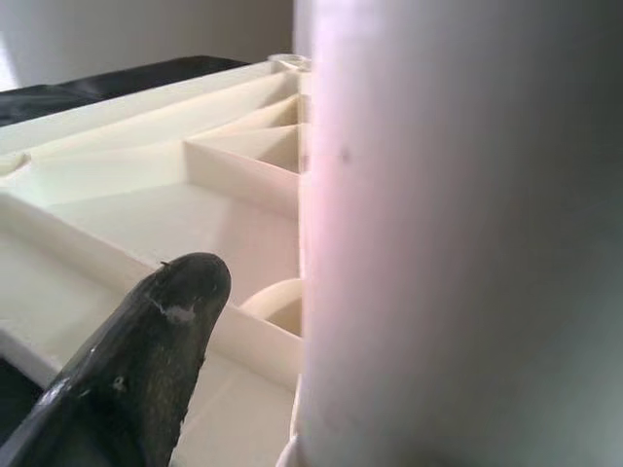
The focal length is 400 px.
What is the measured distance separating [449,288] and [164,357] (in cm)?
4.8

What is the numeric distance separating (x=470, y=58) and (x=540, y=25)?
0.036ft

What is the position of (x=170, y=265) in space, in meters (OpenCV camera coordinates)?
(-0.023, 0.006, 0.063)

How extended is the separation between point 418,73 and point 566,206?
0.04m

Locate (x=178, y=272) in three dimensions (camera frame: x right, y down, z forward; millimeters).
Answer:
(-20, 7, 60)

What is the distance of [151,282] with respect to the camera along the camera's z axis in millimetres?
73

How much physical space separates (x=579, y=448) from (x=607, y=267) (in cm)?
2.8

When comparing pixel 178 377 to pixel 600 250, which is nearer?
pixel 600 250

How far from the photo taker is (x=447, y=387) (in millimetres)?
61

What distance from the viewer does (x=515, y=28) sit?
0.06 metres

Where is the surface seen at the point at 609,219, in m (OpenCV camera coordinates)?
(0.034, -0.001, 0.045)

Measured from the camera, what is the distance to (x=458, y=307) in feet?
0.18

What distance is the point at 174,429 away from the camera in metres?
0.07

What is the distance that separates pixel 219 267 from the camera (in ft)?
0.22

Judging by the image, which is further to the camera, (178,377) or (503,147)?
(178,377)

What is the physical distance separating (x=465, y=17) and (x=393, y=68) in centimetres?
1.9

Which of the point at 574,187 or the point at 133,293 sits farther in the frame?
the point at 133,293

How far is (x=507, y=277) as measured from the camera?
51mm

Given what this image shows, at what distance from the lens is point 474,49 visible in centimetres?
6.7

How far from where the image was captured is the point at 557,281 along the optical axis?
4.9 centimetres

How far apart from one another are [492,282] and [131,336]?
0.06 meters
